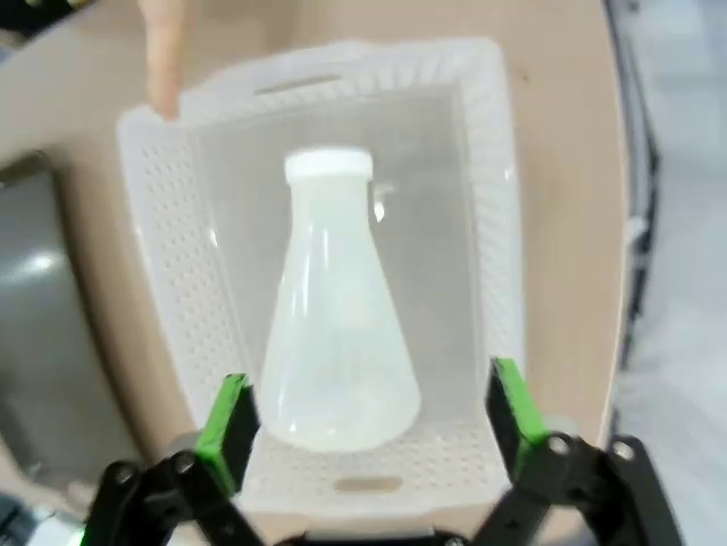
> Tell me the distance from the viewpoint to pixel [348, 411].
About 226 mm.
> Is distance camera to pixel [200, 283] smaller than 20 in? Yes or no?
Yes.
